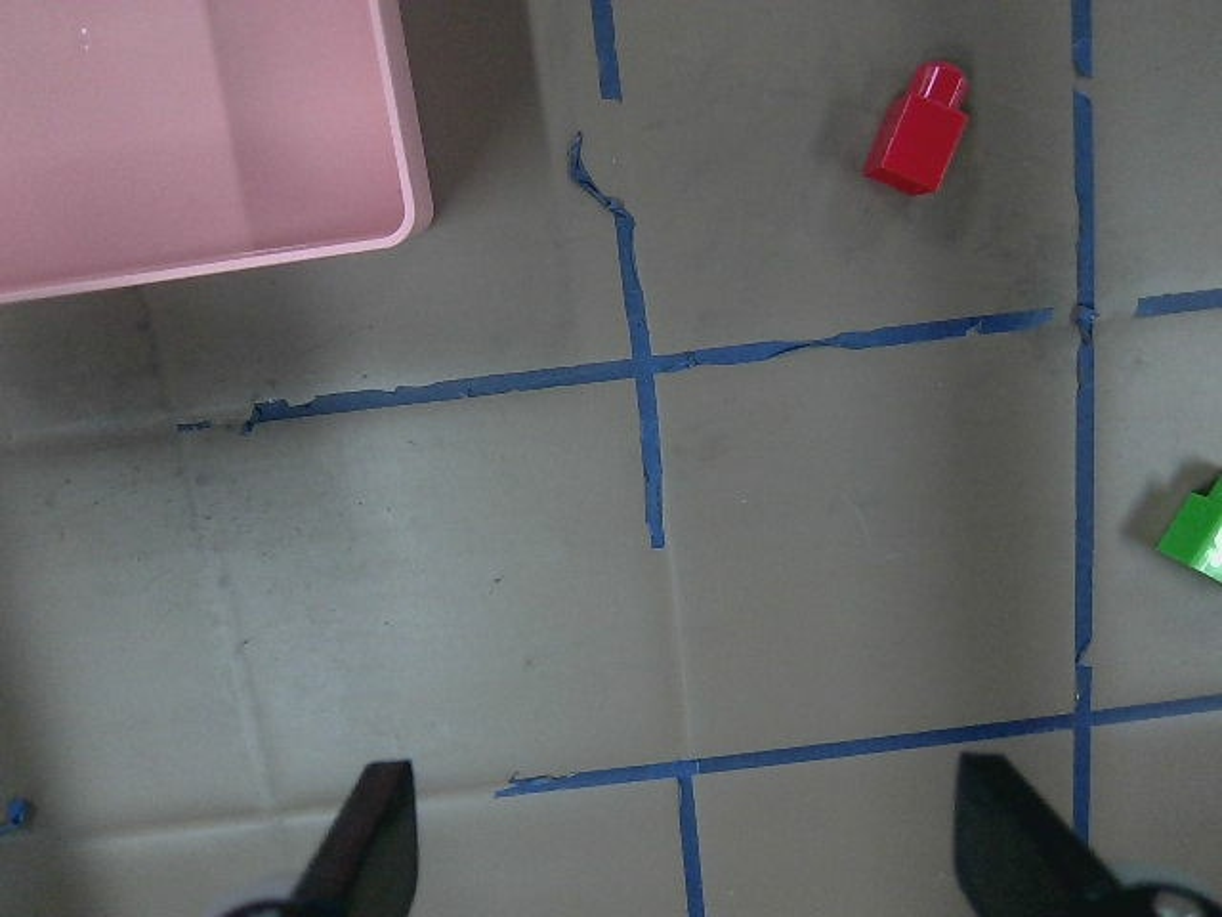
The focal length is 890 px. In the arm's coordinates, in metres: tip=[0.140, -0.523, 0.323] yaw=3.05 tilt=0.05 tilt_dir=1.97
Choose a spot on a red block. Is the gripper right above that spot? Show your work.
Red block: pixel (917, 130)
Spot straight below the gripper: (624, 472)
Offset right in the image ≈ 0.142 m
Offset up in the image ≈ 0.168 m
Image right, in the arm's axes = (cos(yaw), sin(yaw)) = (cos(3.05), sin(3.05)) = (-0.996, 0.091)
Image up, in the arm's axes = (-sin(yaw), cos(yaw)) = (-0.091, -0.996)
Move = offset right * image right + offset up * image up = 0.142 * (-0.996, 0.091) + 0.168 * (-0.091, -0.996) = (-0.157, -0.154) m
New position = tip + move = (0.140, -0.523) + (-0.157, -0.154) = (-0.017, -0.677) m
Length of the move = sqrt((-0.157)^2 + (-0.154)^2) = 0.220 m
Lined up (within 0.02 m)? 0.220 >= 0.02, so no
